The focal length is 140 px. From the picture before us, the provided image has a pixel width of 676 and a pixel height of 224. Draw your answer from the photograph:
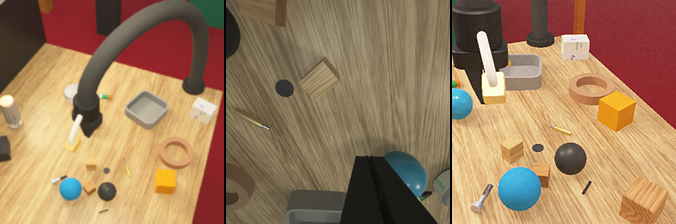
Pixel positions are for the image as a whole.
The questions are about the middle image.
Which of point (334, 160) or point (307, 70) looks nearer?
point (307, 70)

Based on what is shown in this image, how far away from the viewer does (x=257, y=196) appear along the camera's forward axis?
11.21 inches

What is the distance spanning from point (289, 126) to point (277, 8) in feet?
0.46

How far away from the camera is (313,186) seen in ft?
0.89

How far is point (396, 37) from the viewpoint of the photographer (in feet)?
0.49

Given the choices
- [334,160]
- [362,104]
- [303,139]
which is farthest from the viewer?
[334,160]

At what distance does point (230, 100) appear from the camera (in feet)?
0.59

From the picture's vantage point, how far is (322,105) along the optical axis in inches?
7.34

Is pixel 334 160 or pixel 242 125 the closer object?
pixel 242 125

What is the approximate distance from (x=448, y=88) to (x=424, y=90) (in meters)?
0.03

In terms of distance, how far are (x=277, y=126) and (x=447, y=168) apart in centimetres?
30.4

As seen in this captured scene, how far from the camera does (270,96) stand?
17.9cm

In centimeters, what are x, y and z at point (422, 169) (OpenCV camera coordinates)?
(11.2, 7.7, 18.7)

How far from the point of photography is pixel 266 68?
162 mm

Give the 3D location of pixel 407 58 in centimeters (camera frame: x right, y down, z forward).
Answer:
(8.0, -6.2, 16.1)

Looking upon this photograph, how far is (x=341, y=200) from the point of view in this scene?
267mm

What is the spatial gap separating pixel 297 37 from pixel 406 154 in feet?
0.68
